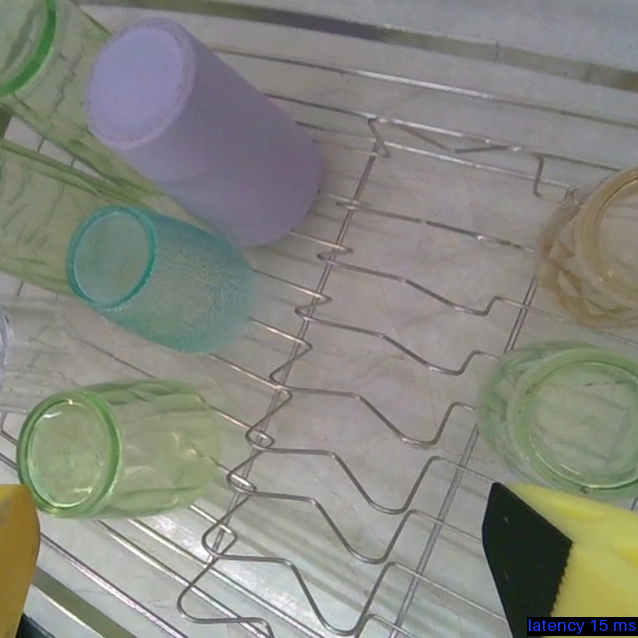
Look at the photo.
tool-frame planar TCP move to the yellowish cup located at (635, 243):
15.0 cm to the right; 0.0 cm up.
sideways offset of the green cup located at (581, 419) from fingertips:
12.3 cm to the right.
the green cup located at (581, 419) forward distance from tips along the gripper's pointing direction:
9.8 cm.
